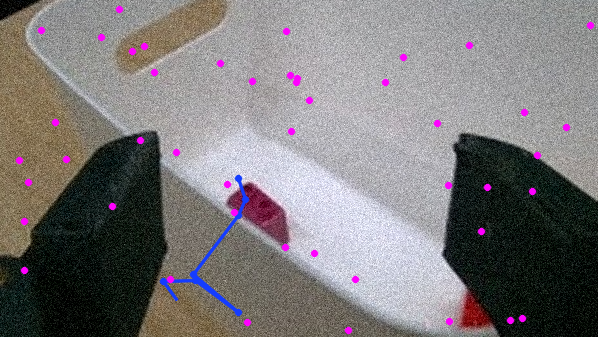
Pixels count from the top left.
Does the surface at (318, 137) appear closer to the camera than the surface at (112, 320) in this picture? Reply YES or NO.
NO

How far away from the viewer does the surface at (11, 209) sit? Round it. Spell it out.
fifteen inches

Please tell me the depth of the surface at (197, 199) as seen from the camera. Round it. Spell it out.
seven inches

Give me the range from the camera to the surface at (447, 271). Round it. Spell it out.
twelve inches

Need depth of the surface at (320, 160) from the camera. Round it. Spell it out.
fifteen inches

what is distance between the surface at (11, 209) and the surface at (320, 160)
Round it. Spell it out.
nine inches

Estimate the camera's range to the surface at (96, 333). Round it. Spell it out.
three inches

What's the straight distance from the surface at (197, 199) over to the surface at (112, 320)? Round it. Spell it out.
four inches

